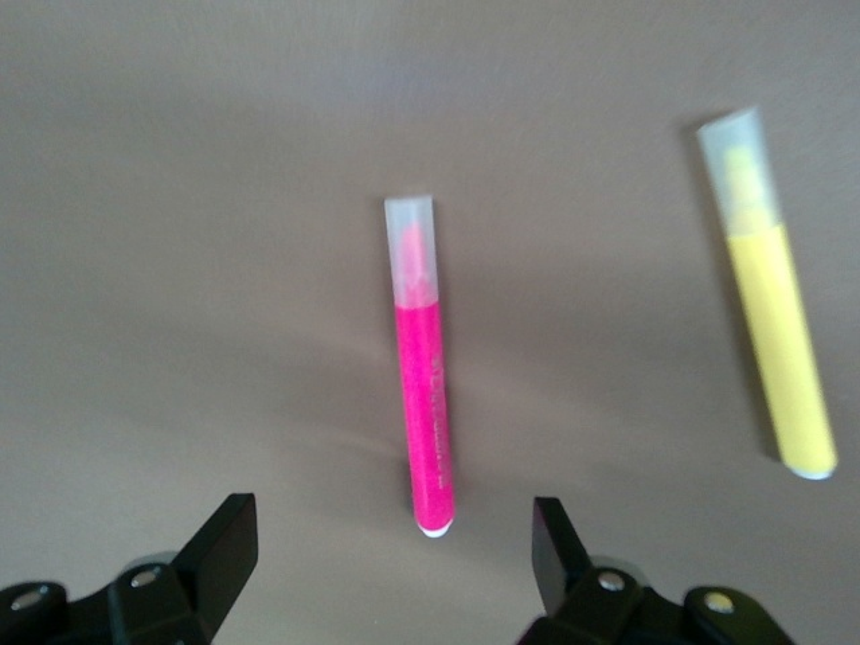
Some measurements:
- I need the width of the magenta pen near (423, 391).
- About 0.017 m
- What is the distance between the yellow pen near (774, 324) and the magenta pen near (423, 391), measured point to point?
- About 0.119 m
